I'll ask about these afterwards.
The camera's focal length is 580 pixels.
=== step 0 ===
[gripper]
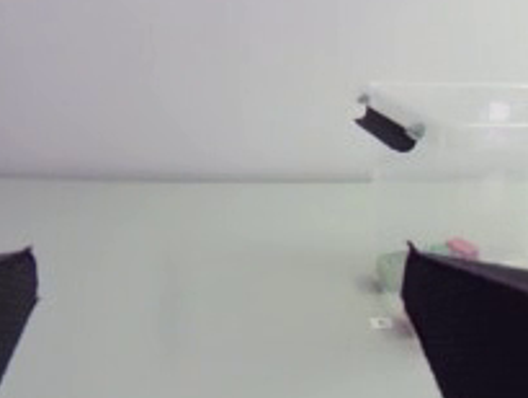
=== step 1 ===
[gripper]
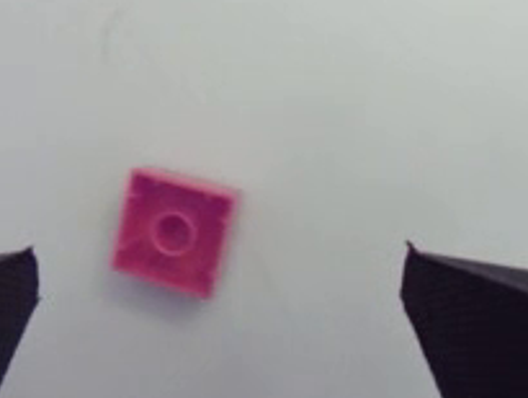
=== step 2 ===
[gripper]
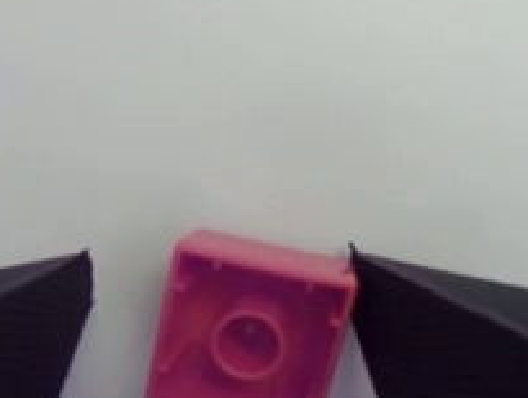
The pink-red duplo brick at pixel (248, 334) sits 0.103 meters from the camera.
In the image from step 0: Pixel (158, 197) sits 0.740 meters from the camera.
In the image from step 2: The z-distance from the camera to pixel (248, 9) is 0.114 meters.
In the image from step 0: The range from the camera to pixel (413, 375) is 0.398 meters.
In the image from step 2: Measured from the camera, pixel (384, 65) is 0.113 meters away.
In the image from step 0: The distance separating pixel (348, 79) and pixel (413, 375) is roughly 0.487 meters.
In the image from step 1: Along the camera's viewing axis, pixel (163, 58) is 0.183 meters out.
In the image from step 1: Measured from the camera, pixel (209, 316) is 0.192 meters away.
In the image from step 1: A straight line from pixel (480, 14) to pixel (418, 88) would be 0.032 meters long.
